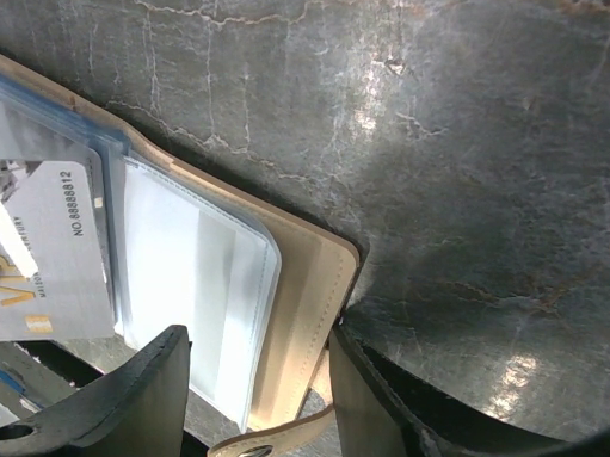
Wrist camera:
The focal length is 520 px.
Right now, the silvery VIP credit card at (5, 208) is 0.083 m from the gripper tips.
